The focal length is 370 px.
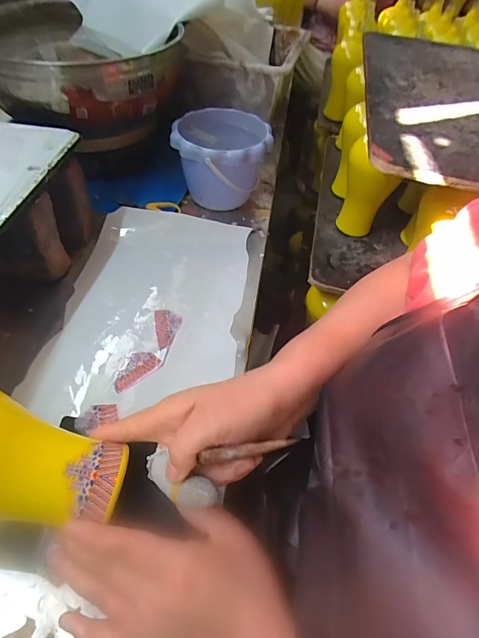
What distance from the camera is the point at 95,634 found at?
0.230 metres

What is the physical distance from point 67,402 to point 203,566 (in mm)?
238

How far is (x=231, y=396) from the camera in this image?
0.249 m

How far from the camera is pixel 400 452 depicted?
19.8 centimetres

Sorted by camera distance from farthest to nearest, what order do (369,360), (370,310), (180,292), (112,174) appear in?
(112,174), (180,292), (370,310), (369,360)

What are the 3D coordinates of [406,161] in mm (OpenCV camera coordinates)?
(209, -197, 499)

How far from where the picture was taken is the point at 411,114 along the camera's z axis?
594 mm

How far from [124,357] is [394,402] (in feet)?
1.051

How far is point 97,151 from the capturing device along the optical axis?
0.624m

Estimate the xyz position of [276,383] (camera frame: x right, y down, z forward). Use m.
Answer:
(0.026, 0.046, 0.262)

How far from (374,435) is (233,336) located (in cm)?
28.1

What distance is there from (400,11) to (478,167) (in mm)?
1219

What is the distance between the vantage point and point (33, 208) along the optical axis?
435mm

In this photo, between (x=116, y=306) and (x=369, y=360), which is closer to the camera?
(x=369, y=360)

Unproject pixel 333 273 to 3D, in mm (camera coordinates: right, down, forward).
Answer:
(170, -81, 698)

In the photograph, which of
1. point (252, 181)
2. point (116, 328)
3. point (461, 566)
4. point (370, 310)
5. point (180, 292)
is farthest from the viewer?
point (252, 181)

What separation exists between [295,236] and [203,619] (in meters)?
1.157

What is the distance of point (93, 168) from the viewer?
65.0 cm

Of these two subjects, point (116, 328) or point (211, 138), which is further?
point (211, 138)

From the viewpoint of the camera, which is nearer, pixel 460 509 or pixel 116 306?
pixel 460 509

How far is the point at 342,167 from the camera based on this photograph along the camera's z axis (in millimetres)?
811

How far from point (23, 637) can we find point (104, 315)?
325 millimetres

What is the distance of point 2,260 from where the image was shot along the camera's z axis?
0.481 meters
